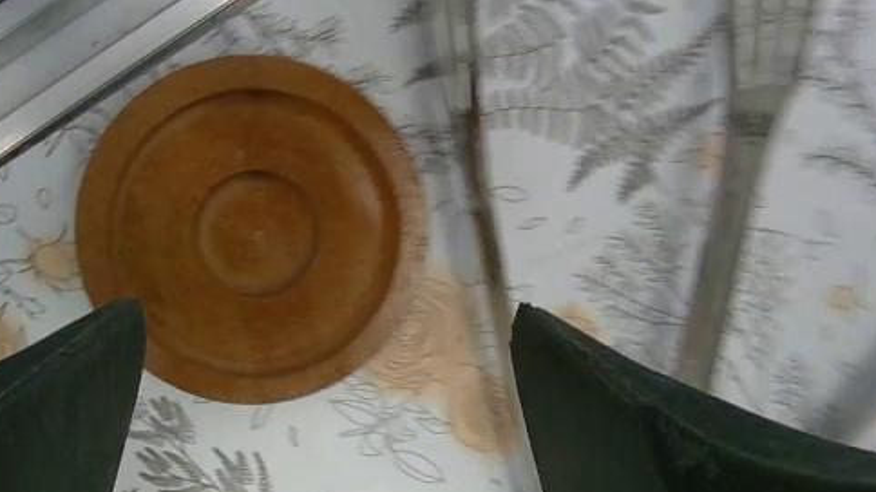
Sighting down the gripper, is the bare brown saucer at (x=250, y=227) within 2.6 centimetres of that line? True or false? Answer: false
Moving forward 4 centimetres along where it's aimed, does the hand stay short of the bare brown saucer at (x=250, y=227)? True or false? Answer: true
